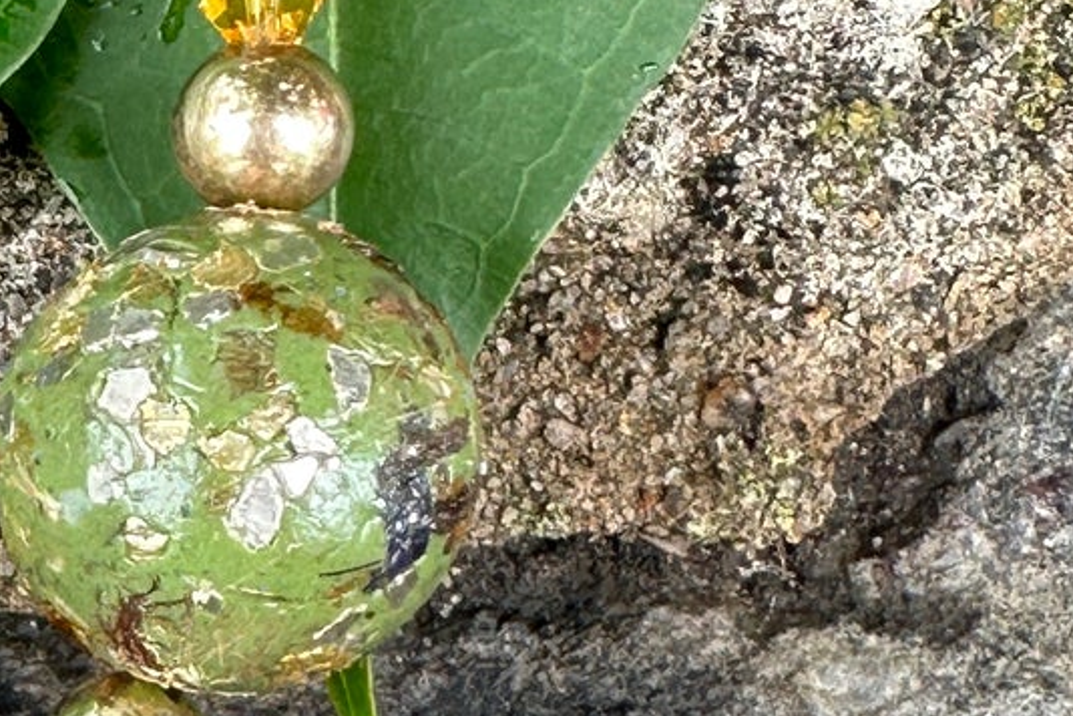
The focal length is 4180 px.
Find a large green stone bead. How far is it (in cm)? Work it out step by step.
Pixel: (238, 451)
Edges: (13, 552), (457, 350)
Size in pixels = √((457 − 13)² + (552 − 350)²) = 488 px
Physical size ≈ 1.8 cm
Distance = focal length × physical size / size in pixels = 4180 × 1.8 / 488 = 15.4 cm
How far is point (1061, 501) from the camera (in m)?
0.169
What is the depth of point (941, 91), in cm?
17.0
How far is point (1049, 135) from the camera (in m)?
0.171
